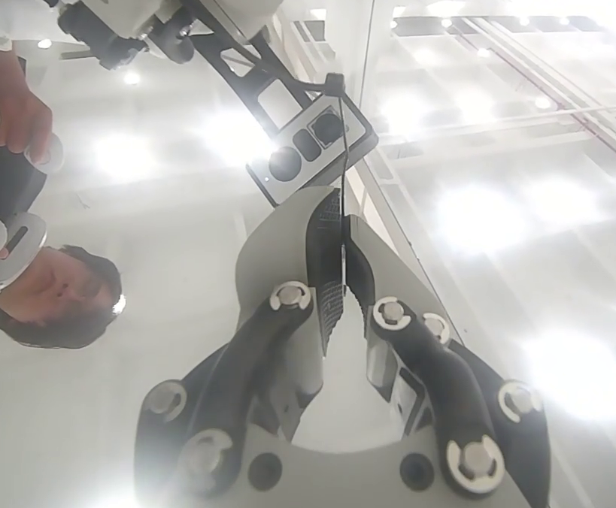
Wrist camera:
does the spot at 524,89 exceed 4 metres in distance from the camera
Write 1 for yes and 0 for no. 1
Of the two, the spot at 68,480 and the spot at 480,235, which is closest to the camera? spot at 68,480
Estimate the camera's range to the spot at 496,271. [meters] No need to be exact. Just the number. 4.3
Which object has the greater depth, the spot at 435,78 or the spot at 193,285? spot at 435,78
